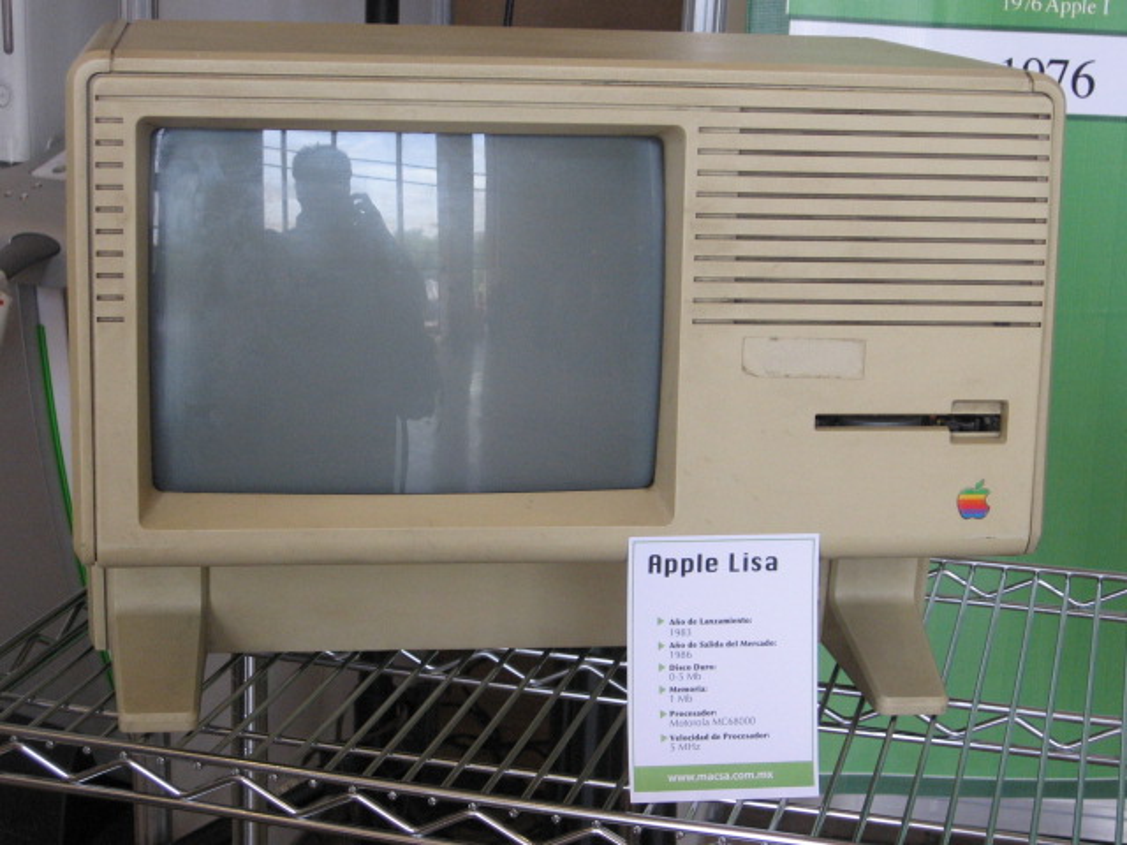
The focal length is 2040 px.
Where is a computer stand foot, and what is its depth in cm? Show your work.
Location: (155, 646)
Endpoints: (154, 569), (159, 731)
Span in pixels = √((159 − 154)² + (731 − 569)²) = 162 px
Real span ≈ 8.0 cm
Depth = focal length × real span ÷ span in pixels = 2040 × 8.0 ÷ 162 = 100.7 cm
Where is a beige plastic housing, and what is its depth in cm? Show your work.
Location: (759, 338)
Endpoints: (76, 416), (1048, 275)
Span in pixels = √((1048 − 76)² + (416 − 275)²) = 982 px
Real span ≈ 46.8 cm
Depth = focal length × real span ÷ span in pixels = 2040 × 46.8 ÷ 982 = 97.2 cm
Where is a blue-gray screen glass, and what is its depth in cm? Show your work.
Location: (405, 312)
Endpoints: (152, 312), (659, 312)
Span in pixels = 659 − 152 = 507 px
Real span ≈ 24.6 cm
Depth = focal length × real span ÷ span in pixels = 2040 × 24.6 ÷ 507 = 99.0 cm
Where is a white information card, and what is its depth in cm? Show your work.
Location: (724, 669)
Endpoints: (717, 800), (728, 539)
Span in pixels = √((728 − 717)² + (800 − 539)²) = 261 px
Real span ≈ 12.6 cm
Depth = focal length × real span ÷ span in pixels = 2040 × 12.6 ÷ 261 = 98.5 cm
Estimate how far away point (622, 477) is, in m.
1.022
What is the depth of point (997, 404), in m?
0.987
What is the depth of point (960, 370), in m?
0.978
